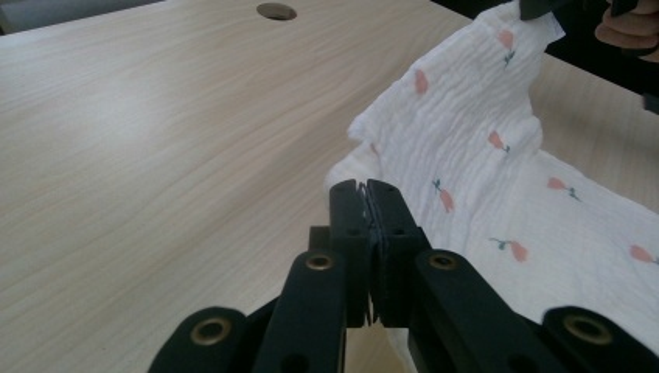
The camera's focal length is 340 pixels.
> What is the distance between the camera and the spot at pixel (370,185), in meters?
0.115 meters
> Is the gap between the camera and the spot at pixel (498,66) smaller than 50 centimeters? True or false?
True
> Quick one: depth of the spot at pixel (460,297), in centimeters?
6.1 centimeters
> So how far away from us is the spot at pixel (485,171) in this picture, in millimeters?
261 millimeters
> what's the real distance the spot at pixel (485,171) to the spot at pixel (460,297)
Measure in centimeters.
22.5 centimeters
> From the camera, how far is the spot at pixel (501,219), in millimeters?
248 millimeters
